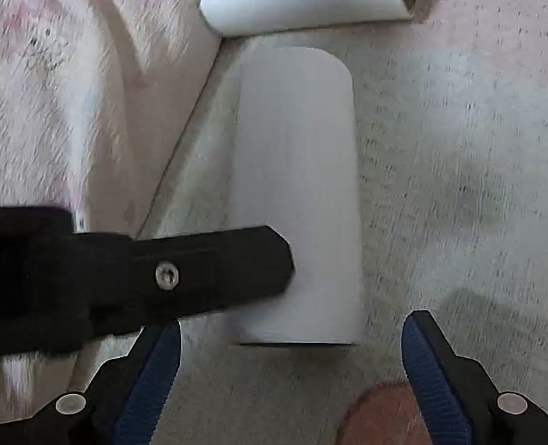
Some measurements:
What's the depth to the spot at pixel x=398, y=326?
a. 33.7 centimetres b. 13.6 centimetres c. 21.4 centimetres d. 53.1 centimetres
b
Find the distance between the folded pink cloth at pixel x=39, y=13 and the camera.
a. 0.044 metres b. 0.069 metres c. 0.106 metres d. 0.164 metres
d
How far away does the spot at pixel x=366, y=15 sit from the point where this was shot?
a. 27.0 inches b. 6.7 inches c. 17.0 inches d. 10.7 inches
b
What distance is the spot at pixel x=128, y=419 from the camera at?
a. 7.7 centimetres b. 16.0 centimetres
a
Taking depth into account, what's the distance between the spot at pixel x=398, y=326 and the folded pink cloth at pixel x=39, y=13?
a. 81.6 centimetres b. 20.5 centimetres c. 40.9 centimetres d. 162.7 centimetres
b
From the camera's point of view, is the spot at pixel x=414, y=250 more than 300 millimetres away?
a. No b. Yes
a
